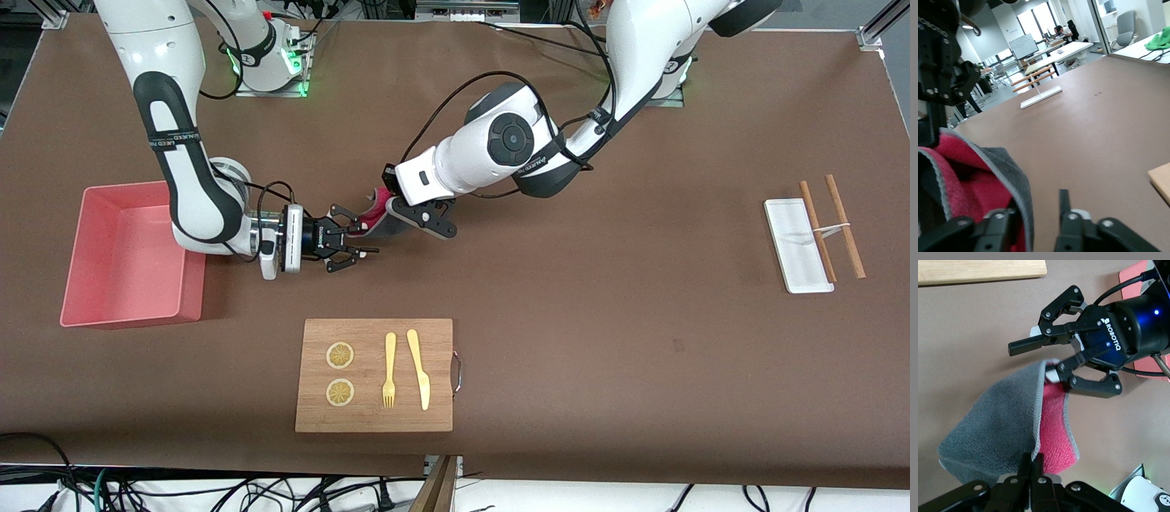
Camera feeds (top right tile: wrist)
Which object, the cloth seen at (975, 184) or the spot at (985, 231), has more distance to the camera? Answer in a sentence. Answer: Of the cloth seen at (975, 184) and the spot at (985, 231), the camera is farther from the cloth seen at (975, 184).
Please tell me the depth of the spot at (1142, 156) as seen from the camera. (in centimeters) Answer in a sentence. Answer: Measured from the camera, the spot at (1142, 156) is 38.9 cm away.
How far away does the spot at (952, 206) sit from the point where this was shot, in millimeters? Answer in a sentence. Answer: From where the picture was taken, the spot at (952, 206) is about 157 mm away.
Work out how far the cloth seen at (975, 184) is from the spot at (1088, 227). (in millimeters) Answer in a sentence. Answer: Measured in 3D, the distance from the cloth seen at (975, 184) to the spot at (1088, 227) is 119 mm.
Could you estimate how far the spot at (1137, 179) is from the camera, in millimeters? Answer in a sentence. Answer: Seen from the camera, the spot at (1137, 179) lies at a depth of 345 mm.
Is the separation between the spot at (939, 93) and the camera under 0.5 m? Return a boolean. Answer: True
